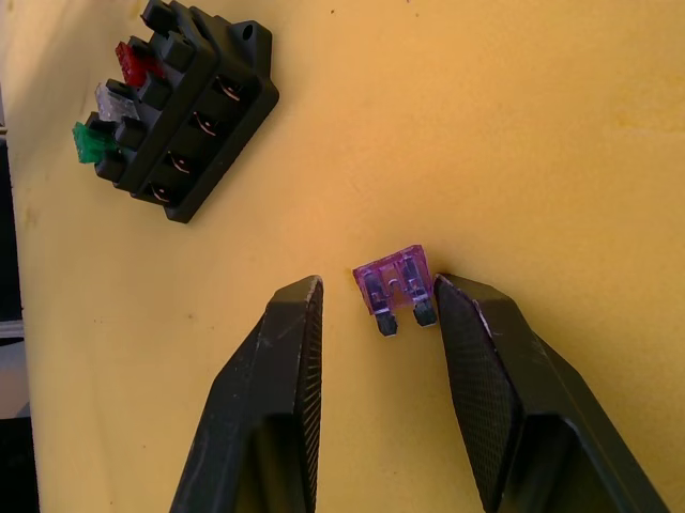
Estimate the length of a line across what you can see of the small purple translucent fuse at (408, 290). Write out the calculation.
Actual size ≈ 1.6 cm
Opposite edges: (368, 307), (431, 281)
Size in pixels = sqrt((431 - 368)^2 + (307 - 281)^2) = 68 px
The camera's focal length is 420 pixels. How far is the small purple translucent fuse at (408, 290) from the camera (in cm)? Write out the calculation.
Depth = focal length * actual size / size in pixels = 420 * 1.6 / 68 = 9.9 cm
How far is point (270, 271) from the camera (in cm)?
13.0
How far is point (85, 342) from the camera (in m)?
0.201
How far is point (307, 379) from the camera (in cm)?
6.6
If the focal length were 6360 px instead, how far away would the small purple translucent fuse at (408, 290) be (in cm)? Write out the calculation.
Depth = focal length * actual size / size in pixels = 6360 * 1.6 / 68 = 149.6 cm
